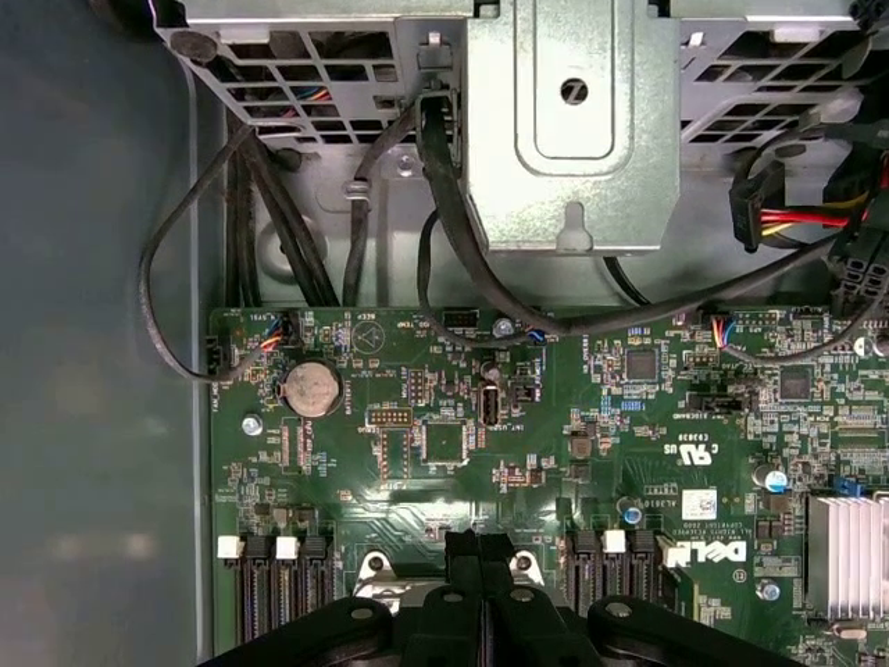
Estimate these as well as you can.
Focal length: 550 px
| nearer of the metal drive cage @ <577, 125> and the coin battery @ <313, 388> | The metal drive cage. |
